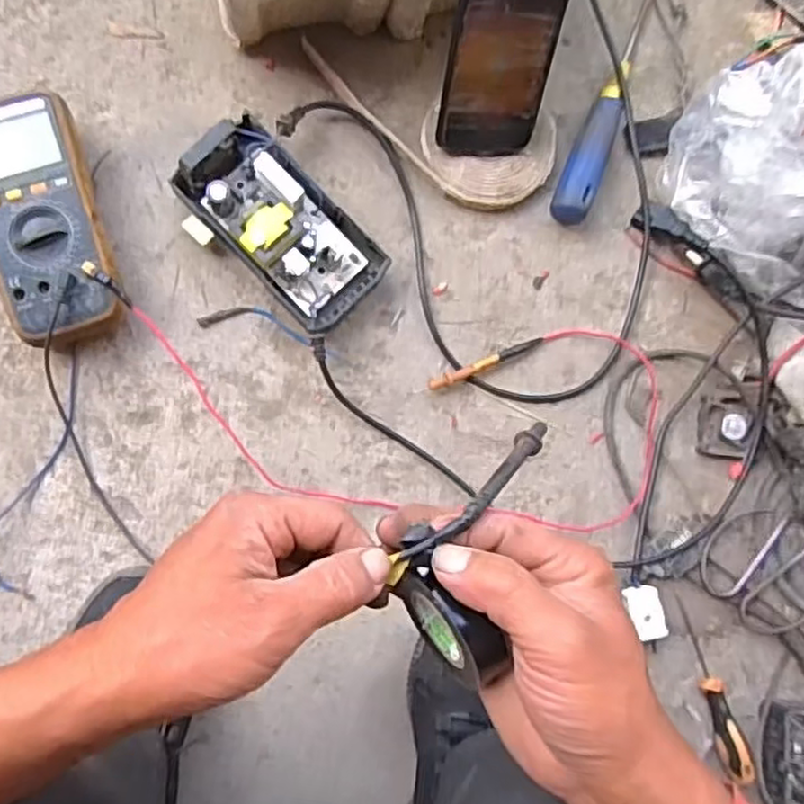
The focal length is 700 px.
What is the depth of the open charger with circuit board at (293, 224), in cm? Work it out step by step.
Opposite edges: (197, 141), (357, 305)
Real size across the view ≈ 17.9 cm
Size in the image = √((357 − 197)² + (305 − 141)²) = 229 px
Distance from the camera = focal length × real size / size in the image = 700 × 17.9 / 229 = 54.7 cm
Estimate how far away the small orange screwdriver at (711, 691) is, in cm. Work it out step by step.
Opposite edges: (676, 594), (747, 788)
Real size across the view ≈ 16.7 cm
Size in the image = √((747 − 676)² + (788 − 594)²) = 207 px
Distance from the camera = focal length × real size / size in the image = 700 × 16.7 / 207 = 56.5 cm
